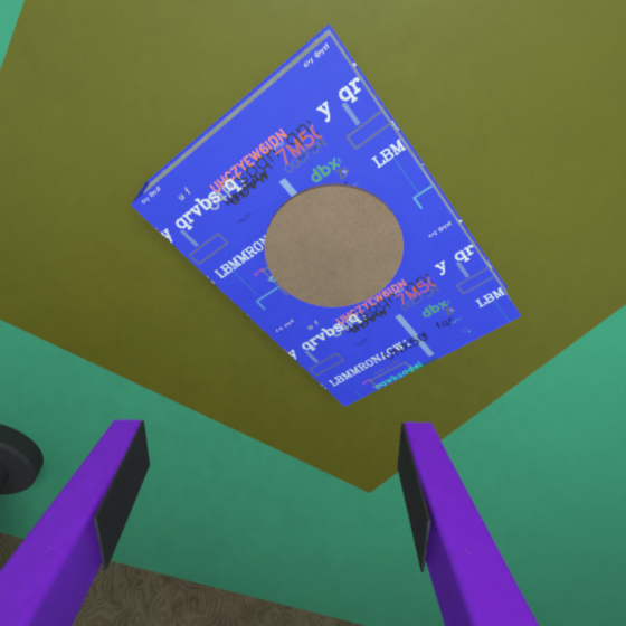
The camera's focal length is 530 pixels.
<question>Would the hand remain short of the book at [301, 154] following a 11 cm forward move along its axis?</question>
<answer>yes</answer>
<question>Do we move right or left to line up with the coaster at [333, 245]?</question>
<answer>right</answer>
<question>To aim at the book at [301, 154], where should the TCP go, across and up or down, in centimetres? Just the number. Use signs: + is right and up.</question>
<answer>(0.7, 6.6)</answer>
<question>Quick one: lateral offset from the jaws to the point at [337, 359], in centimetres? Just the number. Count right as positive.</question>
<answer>3.2</answer>
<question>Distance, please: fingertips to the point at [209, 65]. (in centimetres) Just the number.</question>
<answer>23.9</answer>
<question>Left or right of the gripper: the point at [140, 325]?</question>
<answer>left</answer>
